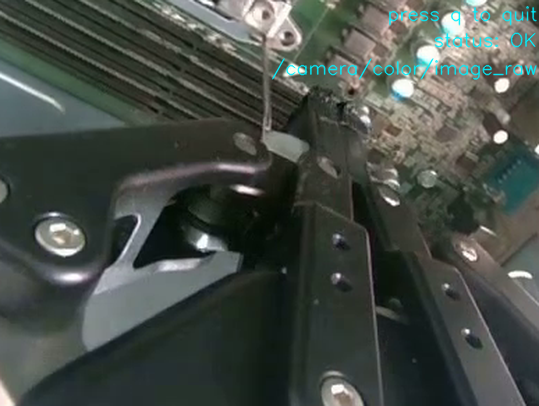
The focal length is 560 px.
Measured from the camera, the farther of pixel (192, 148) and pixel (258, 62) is pixel (258, 62).
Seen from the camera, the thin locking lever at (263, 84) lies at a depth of 20.6 centimetres.
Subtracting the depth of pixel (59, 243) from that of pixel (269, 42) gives 12.8 centimetres.
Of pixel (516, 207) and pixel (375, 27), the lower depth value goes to pixel (375, 27).
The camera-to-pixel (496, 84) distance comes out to 19.2 centimetres.
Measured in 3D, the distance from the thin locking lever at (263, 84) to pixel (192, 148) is 11.2 centimetres.
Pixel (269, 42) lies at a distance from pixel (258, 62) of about 0.9 centimetres.
